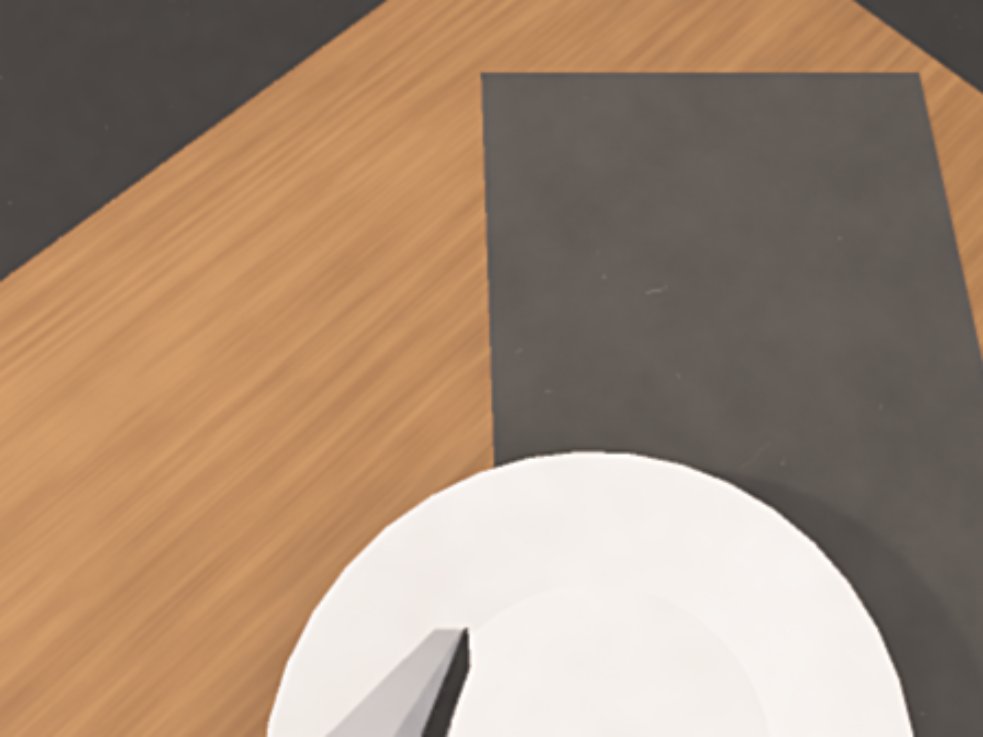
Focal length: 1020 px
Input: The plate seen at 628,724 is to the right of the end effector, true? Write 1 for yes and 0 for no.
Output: 0
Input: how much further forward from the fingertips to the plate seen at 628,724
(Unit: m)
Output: 0.235 metres from the fingertips.
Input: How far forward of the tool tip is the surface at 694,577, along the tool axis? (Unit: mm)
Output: 273 millimetres along the approach axis.
